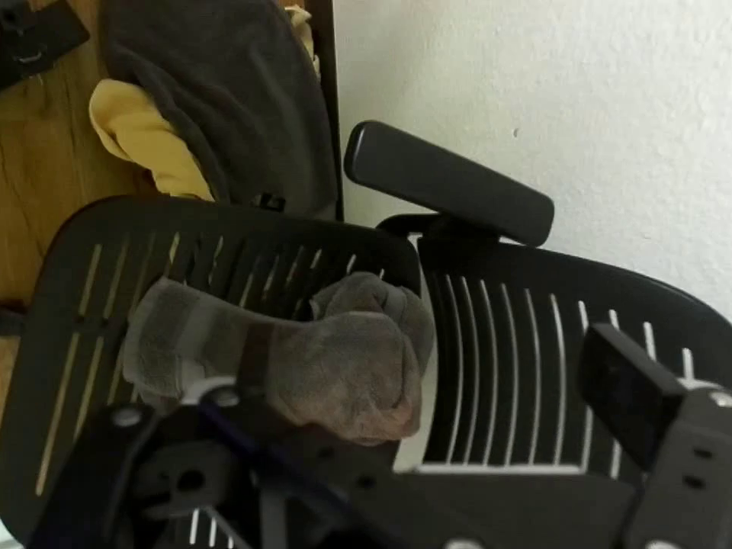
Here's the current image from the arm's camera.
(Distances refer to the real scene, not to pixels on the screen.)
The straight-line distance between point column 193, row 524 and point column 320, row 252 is 363 mm.
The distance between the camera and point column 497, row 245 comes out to 557 mm.
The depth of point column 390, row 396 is 637 mm.
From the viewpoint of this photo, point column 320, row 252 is 691 mm away.
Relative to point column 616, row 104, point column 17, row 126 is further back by 312 mm.
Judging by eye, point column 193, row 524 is 660 mm from the camera.
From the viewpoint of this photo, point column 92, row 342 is 582 mm away.
